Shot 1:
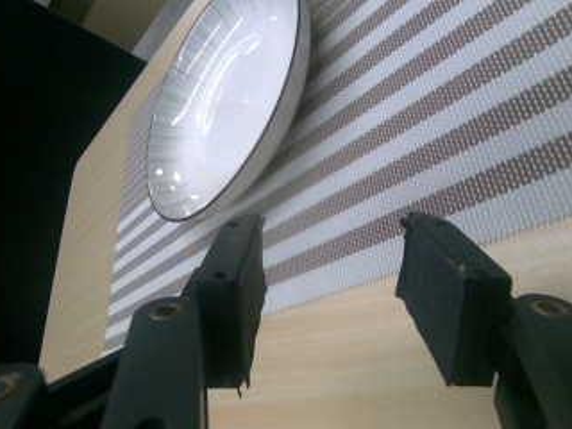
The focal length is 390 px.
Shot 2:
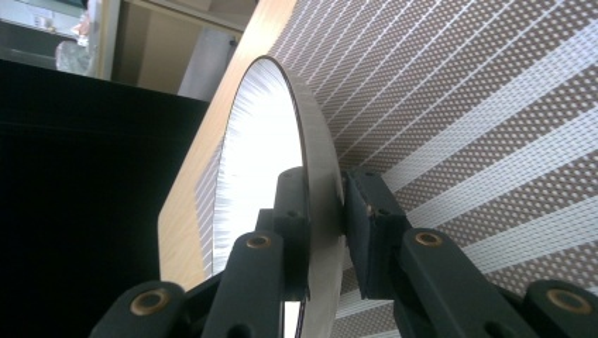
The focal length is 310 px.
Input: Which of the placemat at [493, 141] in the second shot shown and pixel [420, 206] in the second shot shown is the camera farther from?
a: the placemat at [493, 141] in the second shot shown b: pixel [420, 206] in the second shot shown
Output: b: pixel [420, 206] in the second shot shown
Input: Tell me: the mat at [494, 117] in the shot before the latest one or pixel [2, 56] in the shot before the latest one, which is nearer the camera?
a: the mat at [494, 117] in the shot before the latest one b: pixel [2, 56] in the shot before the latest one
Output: a: the mat at [494, 117] in the shot before the latest one
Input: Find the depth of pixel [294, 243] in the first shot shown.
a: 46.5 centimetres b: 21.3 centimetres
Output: b: 21.3 centimetres
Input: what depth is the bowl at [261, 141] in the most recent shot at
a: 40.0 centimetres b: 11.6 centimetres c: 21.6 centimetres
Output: c: 21.6 centimetres
